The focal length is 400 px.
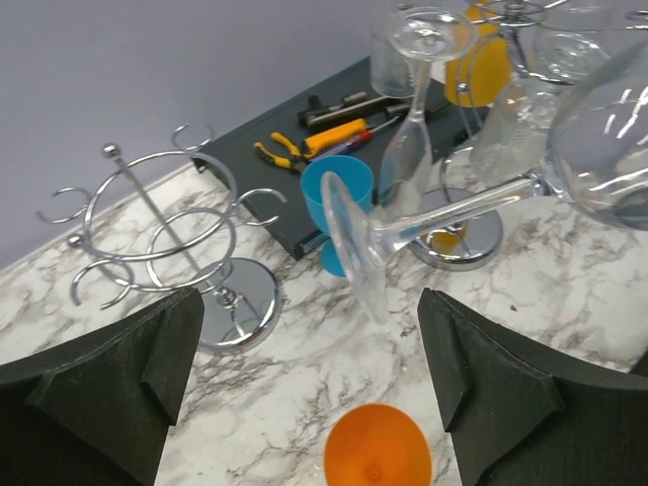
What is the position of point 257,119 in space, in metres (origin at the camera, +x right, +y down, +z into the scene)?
(-0.130, -0.239, 0.739)

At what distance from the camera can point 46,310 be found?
59.5 centimetres

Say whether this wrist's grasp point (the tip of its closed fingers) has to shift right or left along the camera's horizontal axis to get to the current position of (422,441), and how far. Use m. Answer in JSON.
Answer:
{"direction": "right", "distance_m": 0.081}

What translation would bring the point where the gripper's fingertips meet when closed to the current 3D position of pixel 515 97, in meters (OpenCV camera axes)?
(0.152, -0.135, 0.155)

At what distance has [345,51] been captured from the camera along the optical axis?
0.83 metres

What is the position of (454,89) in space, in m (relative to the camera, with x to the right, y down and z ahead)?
(0.161, -0.201, 0.502)

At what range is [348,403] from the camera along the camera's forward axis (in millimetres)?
482

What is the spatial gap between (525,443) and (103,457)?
8.5 centimetres

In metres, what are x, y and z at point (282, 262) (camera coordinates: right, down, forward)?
(-0.068, 0.022, 0.606)

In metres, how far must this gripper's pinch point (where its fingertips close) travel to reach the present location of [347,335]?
0.40

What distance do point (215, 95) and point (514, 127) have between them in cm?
55.6

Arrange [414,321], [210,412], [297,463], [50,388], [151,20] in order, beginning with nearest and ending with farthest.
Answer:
[50,388] < [297,463] < [210,412] < [414,321] < [151,20]

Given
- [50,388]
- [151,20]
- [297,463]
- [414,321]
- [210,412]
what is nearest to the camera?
[50,388]

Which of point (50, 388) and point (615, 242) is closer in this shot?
point (50, 388)

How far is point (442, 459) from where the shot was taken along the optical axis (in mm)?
439

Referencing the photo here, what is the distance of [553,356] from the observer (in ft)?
0.27

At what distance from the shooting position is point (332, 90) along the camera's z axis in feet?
2.53

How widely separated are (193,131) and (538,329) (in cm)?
64.3

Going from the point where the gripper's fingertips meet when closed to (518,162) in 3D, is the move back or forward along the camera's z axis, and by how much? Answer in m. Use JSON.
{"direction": "forward", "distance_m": 0.168}

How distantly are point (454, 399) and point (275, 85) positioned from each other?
30.10 inches

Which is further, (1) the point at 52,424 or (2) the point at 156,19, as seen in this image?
(2) the point at 156,19

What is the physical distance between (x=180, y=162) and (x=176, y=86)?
14.2 centimetres

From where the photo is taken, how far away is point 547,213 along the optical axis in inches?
24.25

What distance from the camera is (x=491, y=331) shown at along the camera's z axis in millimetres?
99

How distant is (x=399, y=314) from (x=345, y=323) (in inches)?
2.92

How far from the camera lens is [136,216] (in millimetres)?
690

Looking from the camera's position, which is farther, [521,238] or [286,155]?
[286,155]
